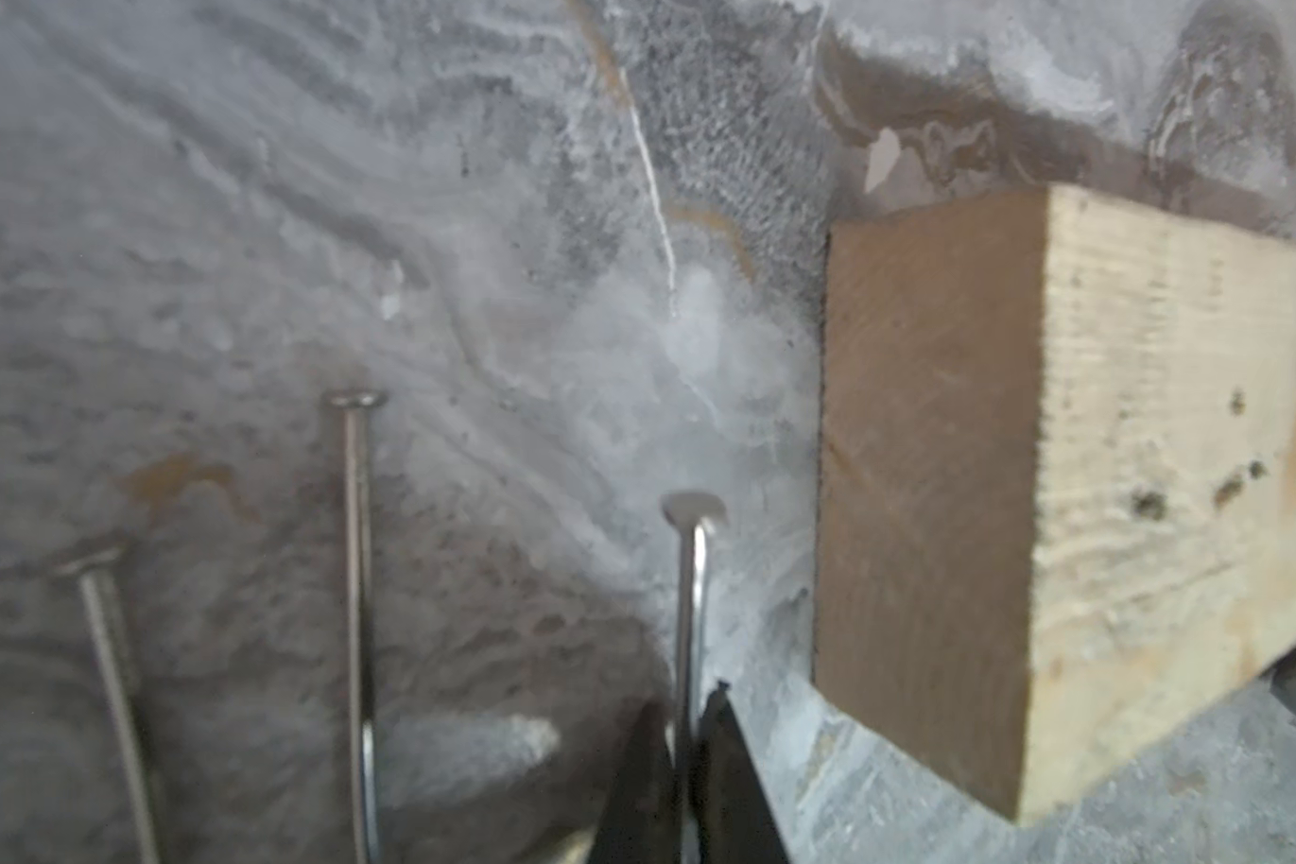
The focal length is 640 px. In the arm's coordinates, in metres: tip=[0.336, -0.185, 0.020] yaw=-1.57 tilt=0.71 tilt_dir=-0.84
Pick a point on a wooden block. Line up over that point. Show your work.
Wooden block: pixel (1121, 391)
Where the gripper would land: (687, 723)
Gap right in the picture ≈ 0.046 m
Gap up in the picture ≈ 0.047 m
Picture right, in the arm's axes = (cos(yaw), sin(yaw)) = (cos(-1.57), sin(-1.57)) = (0.001, -1.000)
Picture up, in the arm's axes = (-sin(yaw), cos(yaw)) = (1.000, 0.001)
Move = gap right × picture right + gap up × picture up = 0.046 × (0.001, -1.000) + 0.047 × (1.000, 0.001) = (0.047, -0.046) m
New position = tip + move = (0.336, -0.185) + (0.047, -0.046) = (0.383, -0.231) m
Length of the move = √(0.047² + (-0.046)²) = 0.066 m
Lined up before moving (within 0.02 m)? 0.066 ≥ 0.02, so no
